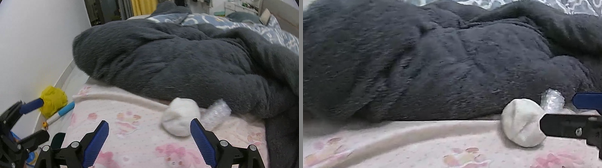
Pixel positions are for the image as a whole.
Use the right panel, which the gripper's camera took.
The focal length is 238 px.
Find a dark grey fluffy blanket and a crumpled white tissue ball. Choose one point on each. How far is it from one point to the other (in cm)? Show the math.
Dark grey fluffy blanket: pixel (431, 61), depth ≈ 30.8 cm
Crumpled white tissue ball: pixel (521, 122), depth ≈ 28.2 cm
Difference in the image plane ≈ 13.9 cm
Depth difference = 30.8 − 28.2 = 2.6 cm
Total distance = √(difference in the image plane² + depth difference²) = √(13.9² + 2.6²) = 14.1 cm
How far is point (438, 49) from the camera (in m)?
0.325
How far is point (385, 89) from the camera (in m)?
0.265
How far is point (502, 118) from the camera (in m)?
0.312
